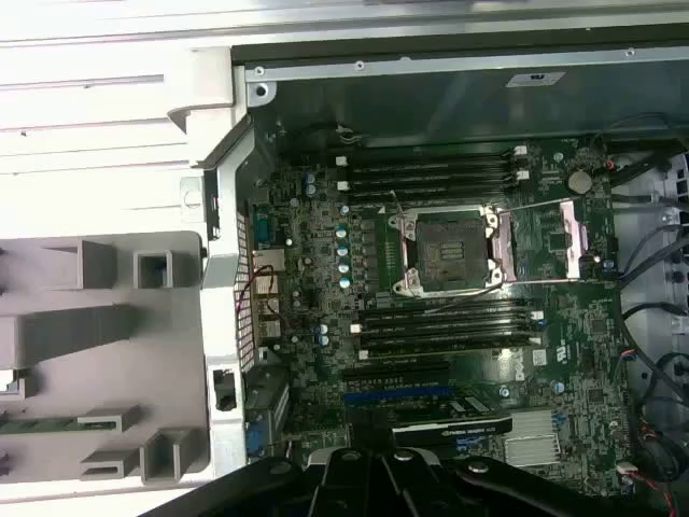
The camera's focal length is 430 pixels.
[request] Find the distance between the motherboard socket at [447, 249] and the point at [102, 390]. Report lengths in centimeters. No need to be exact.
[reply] My estimate is 32 cm.
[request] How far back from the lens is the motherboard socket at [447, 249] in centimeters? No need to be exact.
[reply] 36 cm from the camera.
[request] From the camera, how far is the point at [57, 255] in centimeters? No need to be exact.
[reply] The camera is 37 cm from the point at [57, 255].
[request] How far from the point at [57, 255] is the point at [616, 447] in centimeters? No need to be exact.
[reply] Best guess: 51 cm.
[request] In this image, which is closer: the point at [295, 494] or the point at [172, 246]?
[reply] The point at [295, 494] sits closer.
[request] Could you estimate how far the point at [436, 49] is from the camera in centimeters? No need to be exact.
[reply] The camera is 21 cm from the point at [436, 49].
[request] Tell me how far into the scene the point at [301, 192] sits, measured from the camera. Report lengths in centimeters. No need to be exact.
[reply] Roughly 36 cm.
